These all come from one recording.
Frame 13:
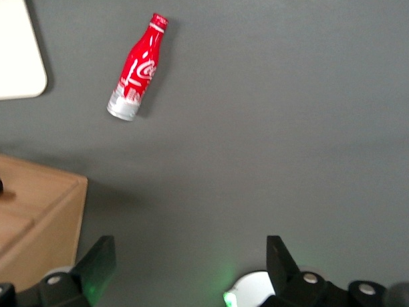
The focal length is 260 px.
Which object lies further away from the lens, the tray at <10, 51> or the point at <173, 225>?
The point at <173, 225>
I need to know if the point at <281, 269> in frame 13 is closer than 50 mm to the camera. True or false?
False
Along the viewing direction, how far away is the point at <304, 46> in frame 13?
Roughly 468 mm
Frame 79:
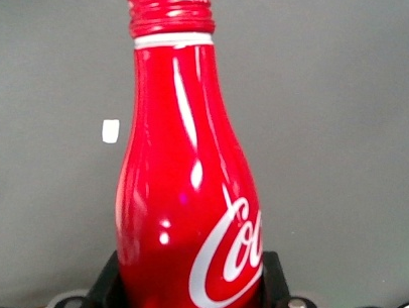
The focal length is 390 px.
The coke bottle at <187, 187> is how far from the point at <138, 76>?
Roughly 38 mm
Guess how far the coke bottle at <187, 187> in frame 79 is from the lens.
Roughly 117 mm
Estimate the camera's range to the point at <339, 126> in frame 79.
Roughly 524 mm
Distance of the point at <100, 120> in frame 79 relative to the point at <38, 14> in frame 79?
Roughly 139 mm
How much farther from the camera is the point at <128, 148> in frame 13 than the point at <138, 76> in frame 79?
408 mm
